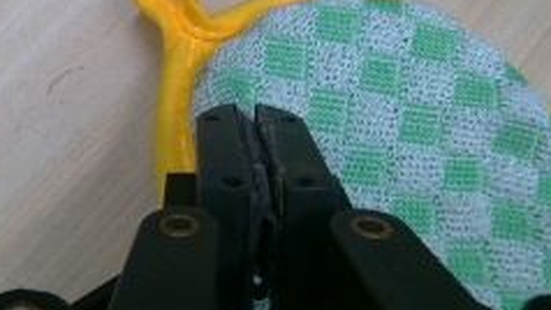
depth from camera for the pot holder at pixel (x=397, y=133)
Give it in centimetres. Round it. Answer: The pot holder at pixel (x=397, y=133) sits about 13 cm away.
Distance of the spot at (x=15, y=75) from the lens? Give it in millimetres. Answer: It's 131 mm away.
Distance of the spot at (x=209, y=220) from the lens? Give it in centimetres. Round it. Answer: 7 cm, roughly.
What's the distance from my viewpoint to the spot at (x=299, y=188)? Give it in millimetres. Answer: Around 81 mm.
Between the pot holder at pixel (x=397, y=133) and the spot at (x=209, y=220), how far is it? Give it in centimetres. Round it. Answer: Roughly 7 cm in a straight line.
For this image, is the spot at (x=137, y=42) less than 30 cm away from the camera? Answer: Yes.
